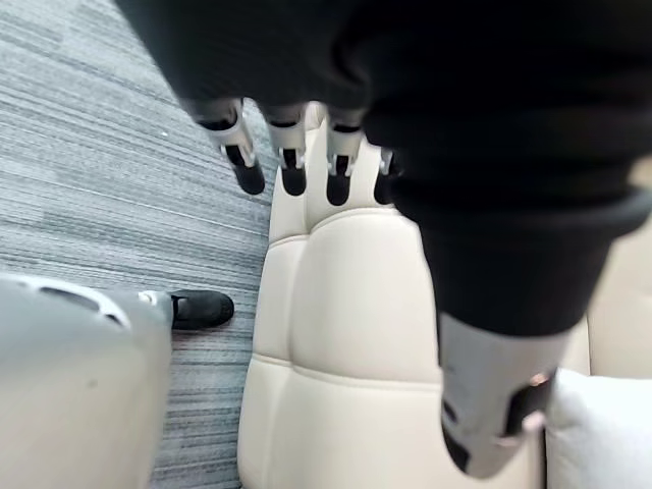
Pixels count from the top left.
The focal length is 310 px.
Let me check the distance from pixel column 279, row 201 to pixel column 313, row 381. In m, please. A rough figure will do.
0.34
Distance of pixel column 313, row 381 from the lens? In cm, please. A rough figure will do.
33
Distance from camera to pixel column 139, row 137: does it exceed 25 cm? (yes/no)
Yes
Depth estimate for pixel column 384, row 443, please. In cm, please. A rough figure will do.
28
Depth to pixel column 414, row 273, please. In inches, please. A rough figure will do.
13
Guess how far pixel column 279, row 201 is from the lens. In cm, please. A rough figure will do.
57
